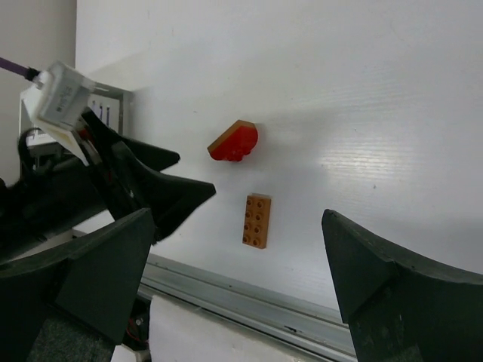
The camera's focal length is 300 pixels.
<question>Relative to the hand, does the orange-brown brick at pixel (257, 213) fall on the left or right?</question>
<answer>In the photo, the orange-brown brick at pixel (257, 213) is found to the right of the gripper.</answer>
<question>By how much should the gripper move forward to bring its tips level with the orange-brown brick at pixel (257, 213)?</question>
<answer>The orange-brown brick at pixel (257, 213) lies ahead of the gripper tips, along the gripper axis, by 124 mm.</answer>
